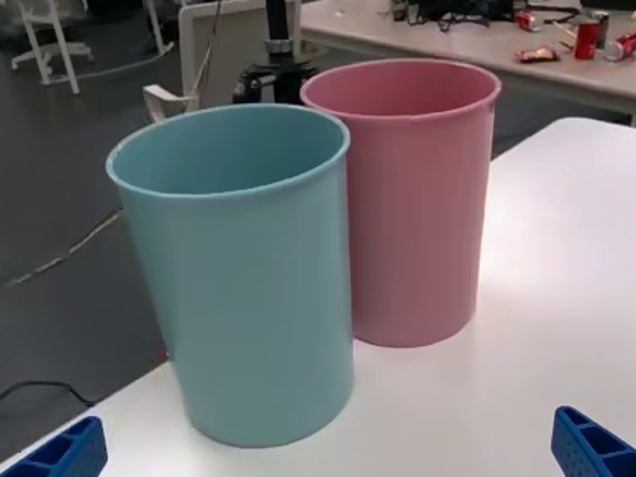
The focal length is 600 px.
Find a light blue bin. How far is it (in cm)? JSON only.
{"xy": [242, 246], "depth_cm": 35.8}
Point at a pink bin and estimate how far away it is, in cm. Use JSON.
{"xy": [419, 158], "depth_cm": 44.3}
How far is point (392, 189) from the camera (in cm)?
45.8
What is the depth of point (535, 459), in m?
0.432
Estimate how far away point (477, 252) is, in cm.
54.5
